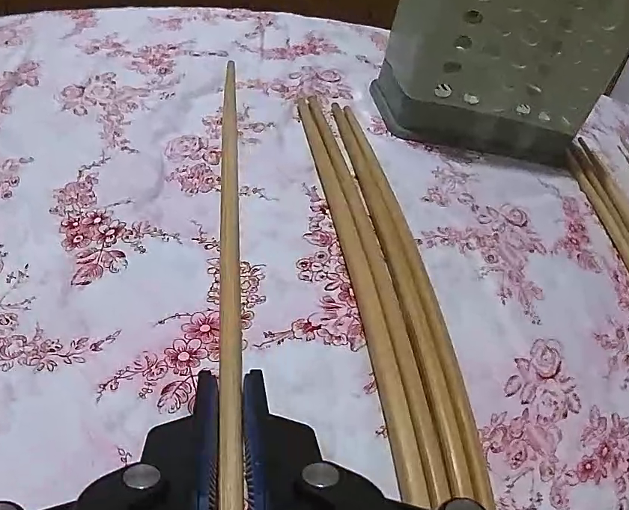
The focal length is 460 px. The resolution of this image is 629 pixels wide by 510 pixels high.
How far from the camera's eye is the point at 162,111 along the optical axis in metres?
0.208

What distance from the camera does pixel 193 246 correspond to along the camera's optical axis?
159 millimetres

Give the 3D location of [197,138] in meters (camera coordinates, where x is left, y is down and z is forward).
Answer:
(0.051, -0.053, 0.198)

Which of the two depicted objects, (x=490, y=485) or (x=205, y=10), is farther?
(x=205, y=10)

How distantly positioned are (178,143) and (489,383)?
0.160 m

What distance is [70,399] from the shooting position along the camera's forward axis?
0.113m

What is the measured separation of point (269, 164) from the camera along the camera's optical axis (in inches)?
7.78

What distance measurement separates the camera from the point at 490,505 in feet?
0.377

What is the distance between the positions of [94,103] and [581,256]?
0.257 m

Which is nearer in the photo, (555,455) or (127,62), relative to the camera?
(555,455)

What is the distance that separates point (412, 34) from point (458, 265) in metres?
0.115

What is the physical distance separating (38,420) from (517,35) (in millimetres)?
251

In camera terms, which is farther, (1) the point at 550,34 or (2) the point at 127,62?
(2) the point at 127,62

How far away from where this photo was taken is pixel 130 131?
7.64 inches

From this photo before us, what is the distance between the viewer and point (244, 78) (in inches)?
9.53

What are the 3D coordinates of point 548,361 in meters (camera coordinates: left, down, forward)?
(-0.094, 0.040, 0.162)

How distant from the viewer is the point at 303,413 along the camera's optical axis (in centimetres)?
12.9

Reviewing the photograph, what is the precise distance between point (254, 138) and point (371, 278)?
88 millimetres

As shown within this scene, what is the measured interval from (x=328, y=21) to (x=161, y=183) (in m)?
0.228

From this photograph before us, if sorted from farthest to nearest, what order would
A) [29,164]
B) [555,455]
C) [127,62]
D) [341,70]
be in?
[341,70] > [127,62] > [29,164] > [555,455]

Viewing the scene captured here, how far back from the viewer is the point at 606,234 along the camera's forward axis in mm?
233

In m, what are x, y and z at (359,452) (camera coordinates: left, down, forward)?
(-0.015, 0.057, 0.125)

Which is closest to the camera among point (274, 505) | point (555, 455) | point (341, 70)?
point (274, 505)
